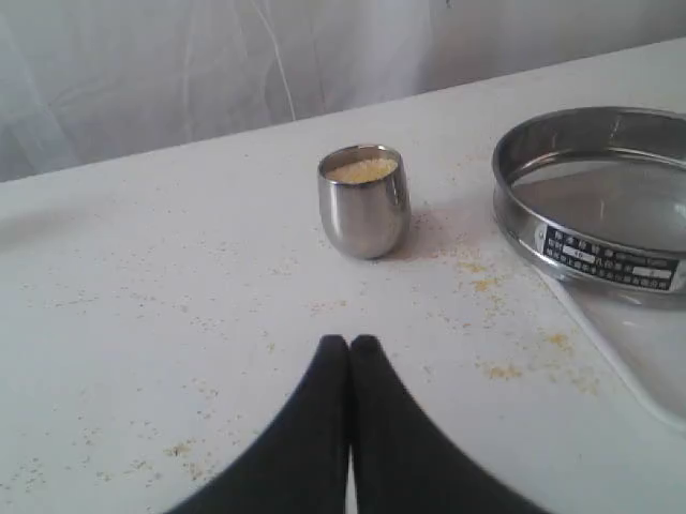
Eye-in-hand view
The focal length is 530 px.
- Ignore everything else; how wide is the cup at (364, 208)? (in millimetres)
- Probably around 69 mm.
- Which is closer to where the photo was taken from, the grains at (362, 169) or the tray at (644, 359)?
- Going with the tray.
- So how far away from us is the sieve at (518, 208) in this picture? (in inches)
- The sieve at (518, 208) sits about 14.3 in away.
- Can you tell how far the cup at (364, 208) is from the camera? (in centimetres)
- Maybe 38.6 cm.
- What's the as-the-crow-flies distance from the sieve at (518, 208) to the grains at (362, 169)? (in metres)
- approx 0.122 m
